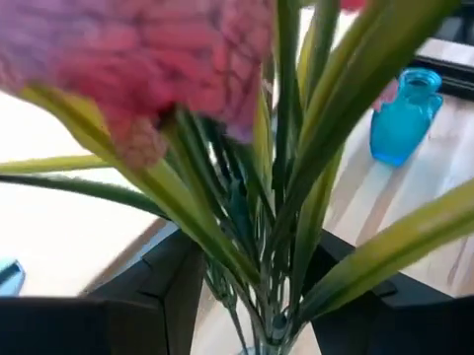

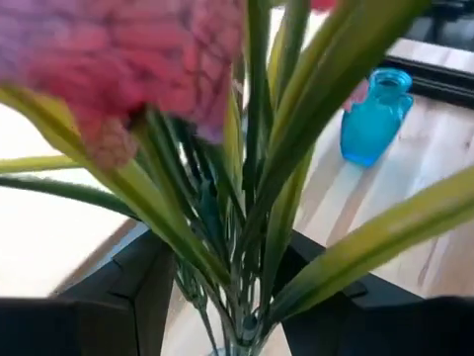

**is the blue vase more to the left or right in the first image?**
right

